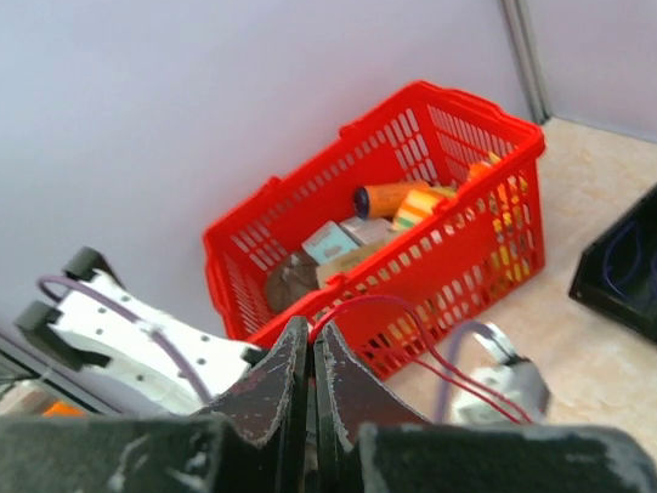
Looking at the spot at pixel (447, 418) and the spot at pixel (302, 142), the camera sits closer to the spot at pixel (447, 418).
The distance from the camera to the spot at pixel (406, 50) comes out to 81.4cm.
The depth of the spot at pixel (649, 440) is 49.9cm.
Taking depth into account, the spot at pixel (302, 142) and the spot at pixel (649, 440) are 62.4cm apart.
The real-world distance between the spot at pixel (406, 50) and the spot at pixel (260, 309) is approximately 49.7cm.
